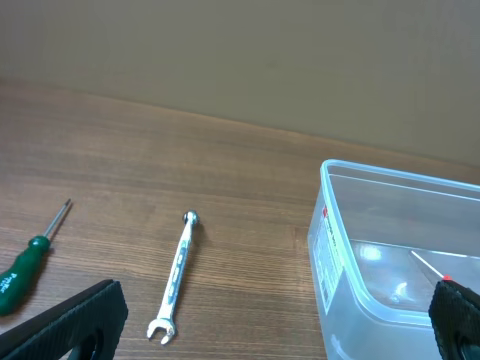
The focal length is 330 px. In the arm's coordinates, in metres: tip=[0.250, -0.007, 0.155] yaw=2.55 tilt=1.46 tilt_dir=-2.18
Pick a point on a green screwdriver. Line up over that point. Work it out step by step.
Green screwdriver: at (12, 284)
Going straight down, the gripper lands: below the image
Gap right in the image ≈ -0.169 m
Gap up in the image ≈ 0.097 m
Image right, in the arm's axes = (cos(yaw), sin(yaw)) = (cos(2.55), sin(2.55)) = (-0.830, 0.558)
Image up, in the arm's axes = (-sin(yaw), cos(yaw)) = (-0.558, -0.830)
Move = gap right × image right + gap up × image up = -0.169 × (-0.830, 0.558) + 0.097 × (-0.558, -0.830) = (0.086, -0.175) m
Goal = tip + move = (0.250, -0.007) + (0.086, -0.175) = (0.336, -0.182) m
Length of the move = √(0.086² + (-0.175)²) = 0.195 m
Already lined up (within 0.02 m)? 0.195 ≥ 0.02, so no
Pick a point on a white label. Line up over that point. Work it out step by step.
White label: at (327, 254)
Going straight down, the gripper lands: below the image
Gap right in the image ≈ 0.064 m
Gap up in the image ≈ 0.134 m
Image right, in the arm's axes = (cos(yaw), sin(yaw)) = (cos(2.55), sin(2.55)) = (-0.830, 0.558)
Image up, in the arm's axes = (-sin(yaw), cos(yaw)) = (-0.558, -0.830)
Move = gap right × image right + gap up × image up = 0.064 × (-0.830, 0.558) + 0.134 × (-0.558, -0.830) = (-0.128, -0.076) m
Goal = tip + move = (0.250, -0.007) + (-0.128, -0.076) = (0.122, -0.083) m
Length of the move = √((-0.128)² + (-0.076)²) = 0.149 m
Already lined up (within 0.02 m)? 0.149 ≥ 0.02, so no
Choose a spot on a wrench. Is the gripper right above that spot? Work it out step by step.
Wrench: at (163, 321)
Going straight down, the gripper lands: below the image
Gap right in the image ≈ -0.055 m
Gap up in the image ≈ 0.089 m
Image right, in the arm's axes = (cos(yaw), sin(yaw)) = (cos(2.55), sin(2.55)) = (-0.830, 0.558)
Image up, in the arm's axes = (-sin(yaw), cos(yaw)) = (-0.558, -0.830)
Move = gap right × image right + gap up × image up = -0.055 × (-0.830, 0.558) + 0.089 × (-0.558, -0.830) = (-0.004, -0.105) m
Goal = tip + move = (0.250, -0.007) + (-0.004, -0.105) = (0.246, -0.112) m
Length of the move = √((-0.004)² + (-0.105)²) = 0.105 m
Lined up (within 0.02 m)? 0.105 ≥ 0.02, so no
